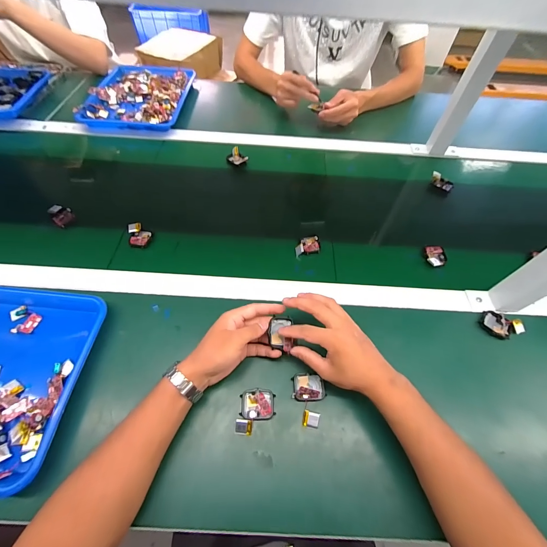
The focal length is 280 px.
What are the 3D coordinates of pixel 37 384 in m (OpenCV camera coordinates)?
(-0.324, 0.153, 0.389)

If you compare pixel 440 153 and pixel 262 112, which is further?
pixel 262 112

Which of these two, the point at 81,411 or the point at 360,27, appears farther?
the point at 360,27

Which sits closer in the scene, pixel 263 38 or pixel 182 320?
pixel 182 320

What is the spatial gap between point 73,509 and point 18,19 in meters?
0.996

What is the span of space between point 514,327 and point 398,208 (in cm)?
55.6

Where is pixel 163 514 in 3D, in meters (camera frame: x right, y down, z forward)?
(-0.127, 0.277, 0.327)

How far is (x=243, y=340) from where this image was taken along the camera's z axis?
0.370 meters

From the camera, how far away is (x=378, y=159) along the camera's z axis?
71.5 cm

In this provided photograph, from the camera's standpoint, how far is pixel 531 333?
0.578 meters

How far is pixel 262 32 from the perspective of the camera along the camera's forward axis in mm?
812

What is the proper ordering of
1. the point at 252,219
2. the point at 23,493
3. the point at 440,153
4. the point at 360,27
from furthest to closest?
1. the point at 360,27
2. the point at 440,153
3. the point at 252,219
4. the point at 23,493

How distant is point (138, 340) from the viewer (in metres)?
0.433

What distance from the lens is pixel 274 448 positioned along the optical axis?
1.212 feet

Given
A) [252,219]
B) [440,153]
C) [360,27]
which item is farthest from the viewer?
[360,27]

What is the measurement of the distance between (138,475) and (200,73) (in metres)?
2.371

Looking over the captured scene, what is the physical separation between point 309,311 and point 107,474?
0.285 meters

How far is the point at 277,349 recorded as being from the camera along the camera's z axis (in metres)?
0.408

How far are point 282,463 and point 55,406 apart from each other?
11.66 inches

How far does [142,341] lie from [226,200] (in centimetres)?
33.7

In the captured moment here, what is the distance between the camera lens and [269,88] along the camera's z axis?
822mm

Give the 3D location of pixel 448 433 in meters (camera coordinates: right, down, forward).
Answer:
(0.199, 0.182, 0.322)

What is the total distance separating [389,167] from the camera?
72.6cm
